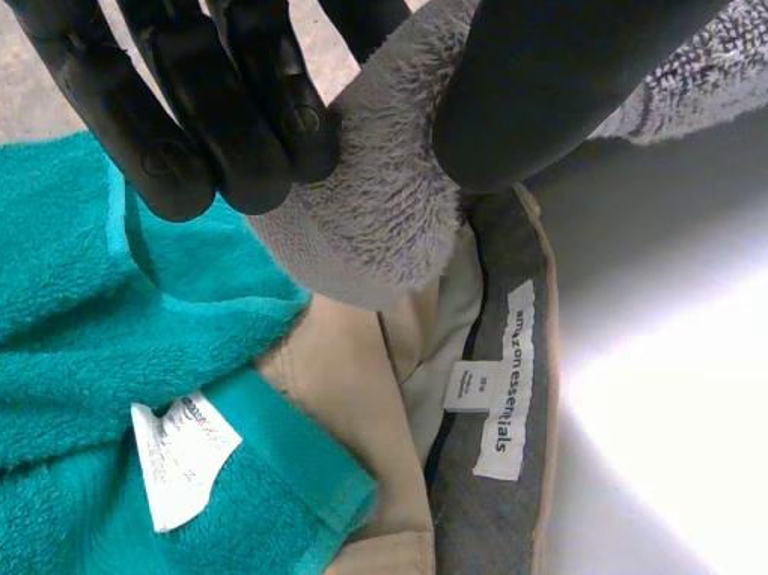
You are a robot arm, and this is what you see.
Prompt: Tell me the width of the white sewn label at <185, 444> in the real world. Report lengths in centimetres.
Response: About 3.3 centimetres across.

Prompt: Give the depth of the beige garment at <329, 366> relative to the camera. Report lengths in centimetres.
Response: It's roughly 21.0 centimetres from the lens.

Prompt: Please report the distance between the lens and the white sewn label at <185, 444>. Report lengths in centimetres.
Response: 21.4 centimetres.

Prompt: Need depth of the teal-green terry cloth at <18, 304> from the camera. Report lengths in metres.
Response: The teal-green terry cloth at <18, 304> sits about 0.225 metres away.

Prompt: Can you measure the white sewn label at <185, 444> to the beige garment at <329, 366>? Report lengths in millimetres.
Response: That's roughly 60 millimetres.

